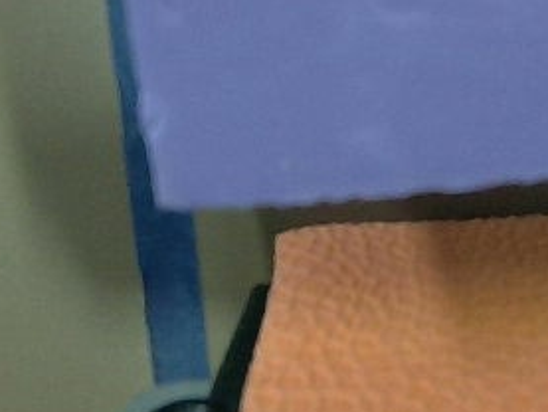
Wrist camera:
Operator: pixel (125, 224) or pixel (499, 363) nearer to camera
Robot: Pixel (499, 363).
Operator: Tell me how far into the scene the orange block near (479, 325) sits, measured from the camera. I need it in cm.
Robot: 12.5 centimeters.
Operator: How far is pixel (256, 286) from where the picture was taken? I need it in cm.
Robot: 15.7 centimeters.
